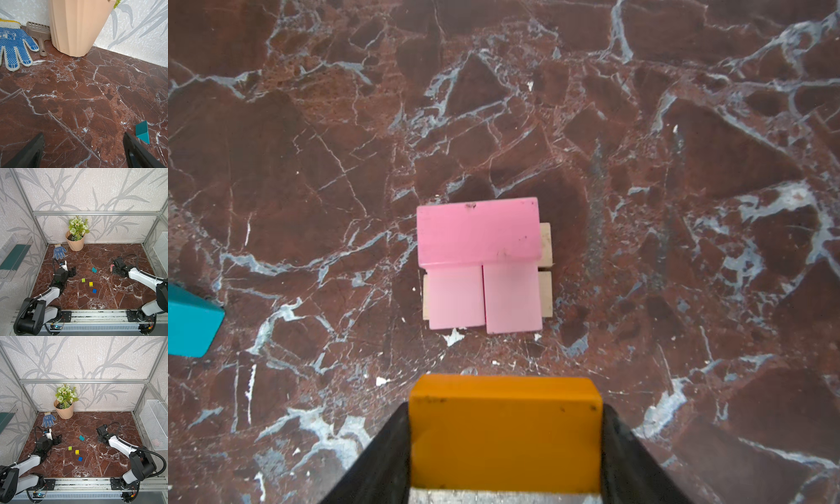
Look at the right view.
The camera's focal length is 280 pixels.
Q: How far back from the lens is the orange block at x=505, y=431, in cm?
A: about 9cm
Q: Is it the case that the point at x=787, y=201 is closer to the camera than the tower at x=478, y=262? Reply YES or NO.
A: NO
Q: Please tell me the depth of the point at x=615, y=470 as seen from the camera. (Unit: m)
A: about 0.08m
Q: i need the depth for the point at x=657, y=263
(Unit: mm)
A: about 183mm
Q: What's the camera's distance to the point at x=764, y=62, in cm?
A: about 20cm
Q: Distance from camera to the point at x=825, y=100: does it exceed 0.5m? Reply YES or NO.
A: NO
